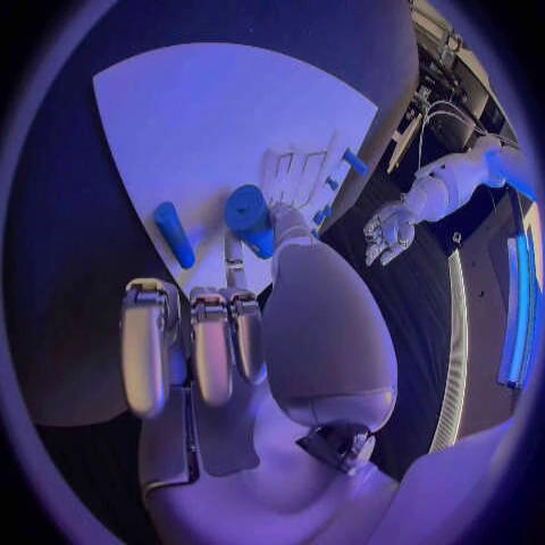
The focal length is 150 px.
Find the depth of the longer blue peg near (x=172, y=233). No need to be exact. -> About 84 mm.
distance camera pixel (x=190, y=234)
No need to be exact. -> It's roughly 119 mm from the lens.
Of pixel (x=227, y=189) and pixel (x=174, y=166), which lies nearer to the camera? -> Should be pixel (x=174, y=166).
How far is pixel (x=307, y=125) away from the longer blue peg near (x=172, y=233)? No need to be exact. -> roughly 150 mm
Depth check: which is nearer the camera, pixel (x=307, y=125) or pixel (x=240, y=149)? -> Pixel (x=240, y=149) is in front.
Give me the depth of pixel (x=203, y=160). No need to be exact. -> It's roughly 89 mm from the lens.
